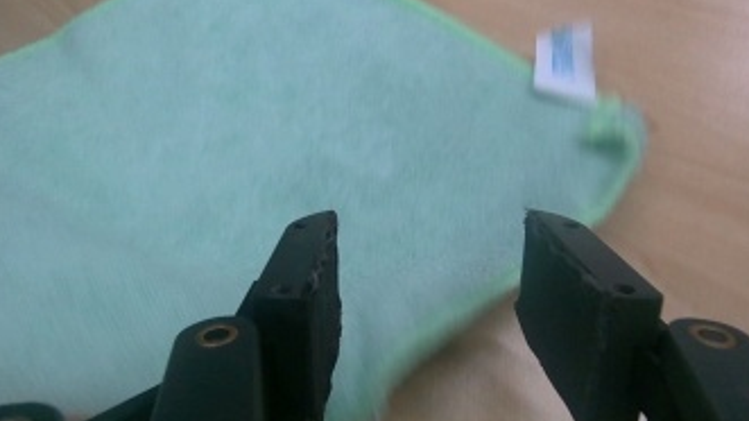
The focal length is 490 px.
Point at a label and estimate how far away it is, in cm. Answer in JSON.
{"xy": [564, 62], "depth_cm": 19.5}
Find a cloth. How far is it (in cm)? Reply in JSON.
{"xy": [250, 155], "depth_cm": 19.5}
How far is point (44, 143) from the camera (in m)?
0.212
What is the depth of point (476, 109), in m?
0.190
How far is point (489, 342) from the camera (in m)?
0.151
